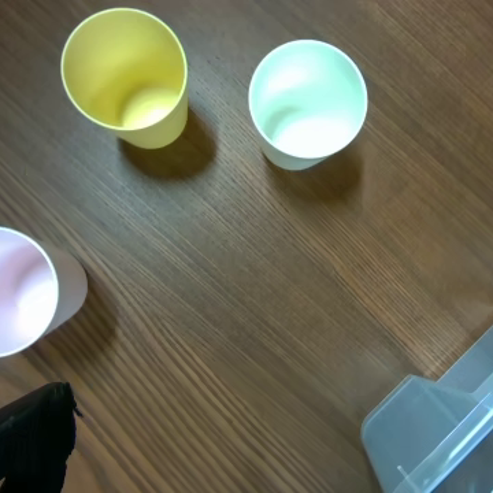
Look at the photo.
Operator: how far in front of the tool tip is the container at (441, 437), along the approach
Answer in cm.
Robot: 10.1
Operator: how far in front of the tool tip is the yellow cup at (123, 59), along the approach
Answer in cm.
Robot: 27.6
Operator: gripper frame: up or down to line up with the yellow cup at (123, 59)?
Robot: up
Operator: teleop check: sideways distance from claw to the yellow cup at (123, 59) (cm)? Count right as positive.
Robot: -12.1
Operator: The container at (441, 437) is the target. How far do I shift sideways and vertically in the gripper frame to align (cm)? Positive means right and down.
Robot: [8.3, 12.8]
